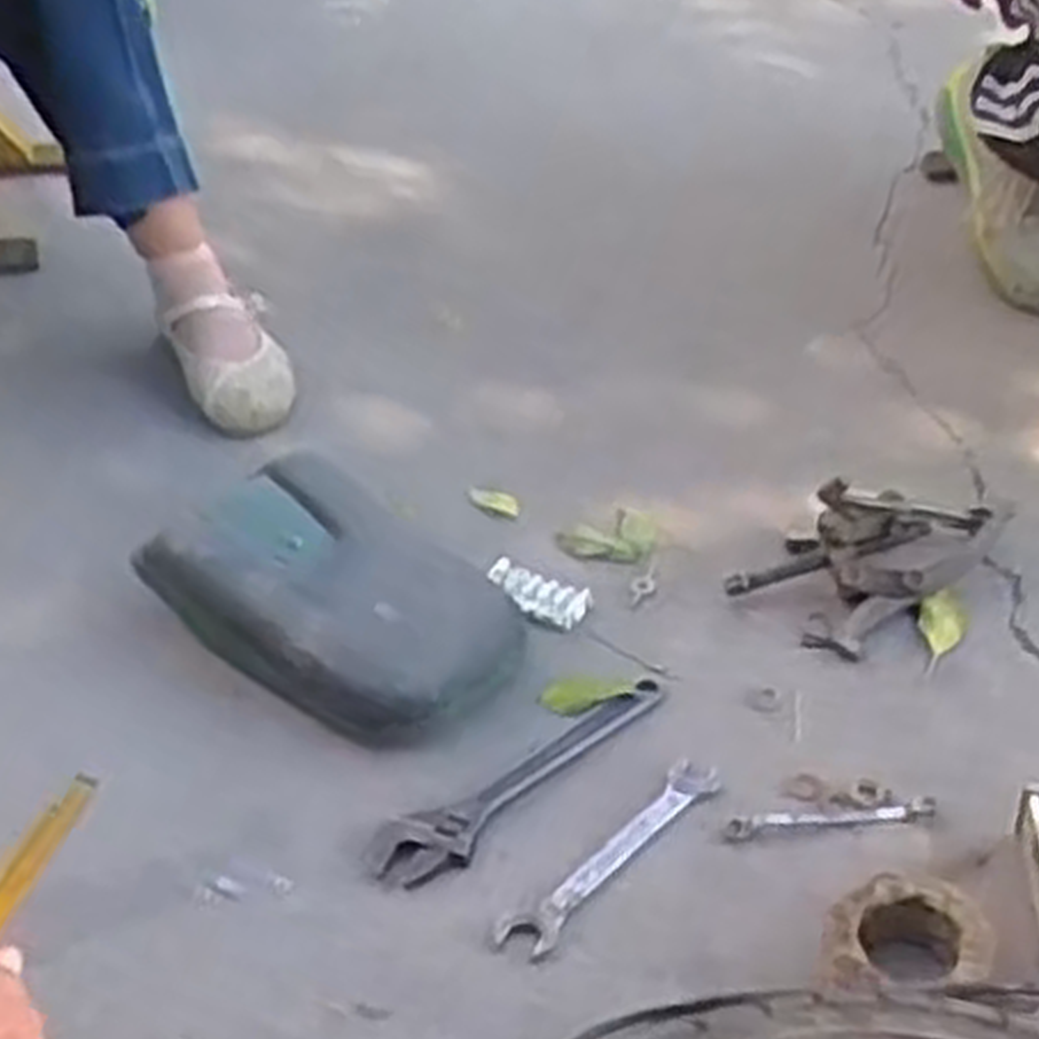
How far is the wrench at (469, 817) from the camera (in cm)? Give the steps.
Opposite edges: (370, 865), (663, 696)
Physical size across the view ≈ 23.0 cm
Size in pixels = √((663 - 370)² + (865 - 696)²) = 338 px
Focal length ≈ 1490 px
Distance from the camera = focal length × physical size / size in pixels = 1490 × 23.0 / 338 = 101.4 cm
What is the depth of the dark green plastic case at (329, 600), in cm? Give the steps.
Opposite edges: (197, 506), (479, 710)
Physical size across the view ≈ 25.8 cm
Size in pixels = √((479 - 197)² + (710 - 506)²) = 348 px
Distance from the camera = focal length × physical size / size in pixels = 1490 × 25.8 / 348 = 110.5 cm
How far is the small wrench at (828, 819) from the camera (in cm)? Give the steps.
Opposite edges: (722, 830), (935, 808)
Physical size across the view ≈ 14.1 cm
Size in pixels = √((935 - 722)² + (830 - 808)²) = 214 px
Distance from the camera = focal length × physical size / size in pixels = 1490 × 14.1 / 214 = 98.2 cm
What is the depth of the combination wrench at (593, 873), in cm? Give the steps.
Opposite edges: (497, 948), (700, 768)
Physical size across the view ≈ 17.5 cm
Size in pixels = √((700 - 497)² + (948 - 768)²) = 271 px
Distance from the camera = focal length × physical size / size in pixels = 1490 × 17.5 / 271 = 96.2 cm
